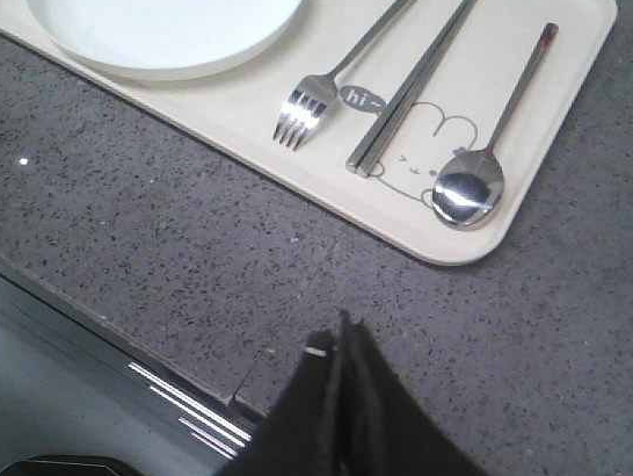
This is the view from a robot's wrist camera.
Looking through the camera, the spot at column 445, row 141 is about 0.34 m away.
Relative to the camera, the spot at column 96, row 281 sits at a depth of 0.29 m.
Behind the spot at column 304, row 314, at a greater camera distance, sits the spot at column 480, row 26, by 0.10 m.
